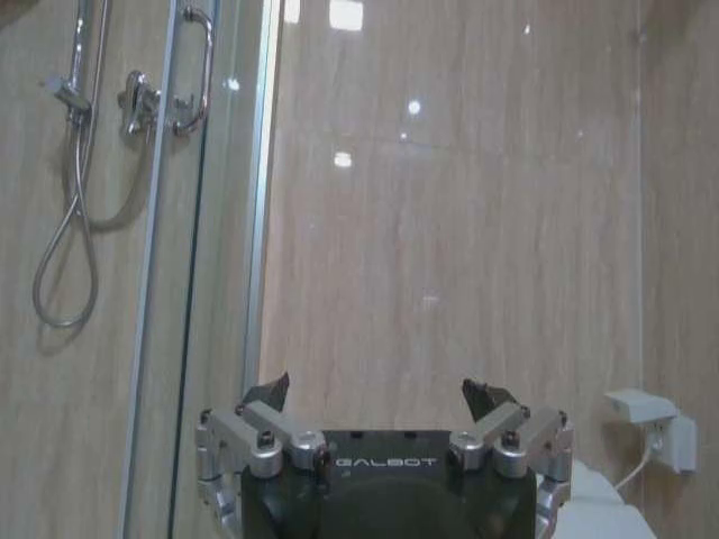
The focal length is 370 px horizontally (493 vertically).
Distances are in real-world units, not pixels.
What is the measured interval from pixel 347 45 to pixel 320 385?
709 mm

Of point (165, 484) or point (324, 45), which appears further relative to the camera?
point (324, 45)

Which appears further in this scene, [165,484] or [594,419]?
[594,419]

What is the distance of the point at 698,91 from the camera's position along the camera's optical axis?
2.892ft

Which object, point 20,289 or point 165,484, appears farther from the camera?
point 20,289

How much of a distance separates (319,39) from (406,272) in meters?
0.550

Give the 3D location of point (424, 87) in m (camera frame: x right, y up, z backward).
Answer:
(0.185, 0.403, -1.027)

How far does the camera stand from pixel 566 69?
1.054 m

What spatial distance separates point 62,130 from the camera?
95.1 cm

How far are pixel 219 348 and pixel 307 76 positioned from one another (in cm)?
59.8

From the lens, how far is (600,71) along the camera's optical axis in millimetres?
1058

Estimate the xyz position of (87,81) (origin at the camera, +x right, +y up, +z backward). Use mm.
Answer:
(-697, 376, -933)

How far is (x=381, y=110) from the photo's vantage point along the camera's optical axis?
101.5 cm

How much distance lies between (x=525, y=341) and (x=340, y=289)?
0.510 meters

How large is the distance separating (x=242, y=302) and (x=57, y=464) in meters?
0.501

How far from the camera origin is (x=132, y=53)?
0.985 metres

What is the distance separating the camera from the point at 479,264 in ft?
3.266

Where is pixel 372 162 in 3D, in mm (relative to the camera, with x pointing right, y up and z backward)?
(37, 235, -1002)

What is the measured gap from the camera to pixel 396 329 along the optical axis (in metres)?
0.955

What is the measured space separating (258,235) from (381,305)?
1.128ft

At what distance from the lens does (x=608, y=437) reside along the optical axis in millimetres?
942
